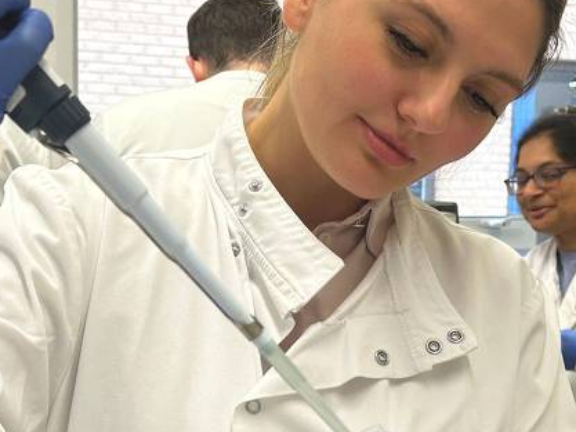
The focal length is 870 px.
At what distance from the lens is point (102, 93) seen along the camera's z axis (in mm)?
3112

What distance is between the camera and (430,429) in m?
0.86

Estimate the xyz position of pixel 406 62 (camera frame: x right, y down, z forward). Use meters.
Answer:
(0.11, -0.14, 0.82)

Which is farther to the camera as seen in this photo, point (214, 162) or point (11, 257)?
point (214, 162)

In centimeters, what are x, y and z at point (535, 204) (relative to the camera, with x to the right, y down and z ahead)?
(67, -3, 236)

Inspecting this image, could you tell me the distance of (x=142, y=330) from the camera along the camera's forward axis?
0.81m

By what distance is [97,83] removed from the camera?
122 inches

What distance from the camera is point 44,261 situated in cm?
77

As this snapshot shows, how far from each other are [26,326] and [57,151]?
0.22 m

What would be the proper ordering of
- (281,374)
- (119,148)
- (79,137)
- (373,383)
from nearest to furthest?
(79,137)
(281,374)
(373,383)
(119,148)

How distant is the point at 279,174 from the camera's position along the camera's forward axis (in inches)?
36.7

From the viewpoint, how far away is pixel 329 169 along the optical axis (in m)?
0.85

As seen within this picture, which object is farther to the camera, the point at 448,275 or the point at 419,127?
the point at 448,275

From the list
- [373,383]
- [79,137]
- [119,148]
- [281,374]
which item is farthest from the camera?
[119,148]

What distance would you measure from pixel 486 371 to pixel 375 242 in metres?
0.18

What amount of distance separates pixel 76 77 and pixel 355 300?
2341 mm

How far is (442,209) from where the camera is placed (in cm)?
302

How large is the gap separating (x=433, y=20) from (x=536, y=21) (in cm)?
14

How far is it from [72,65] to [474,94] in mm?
2313

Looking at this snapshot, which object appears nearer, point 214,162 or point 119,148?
point 214,162

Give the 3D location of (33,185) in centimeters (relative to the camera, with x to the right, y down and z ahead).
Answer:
(-24, -3, 82)

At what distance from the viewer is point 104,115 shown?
2.14 metres

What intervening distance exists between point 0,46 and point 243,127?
0.45 metres
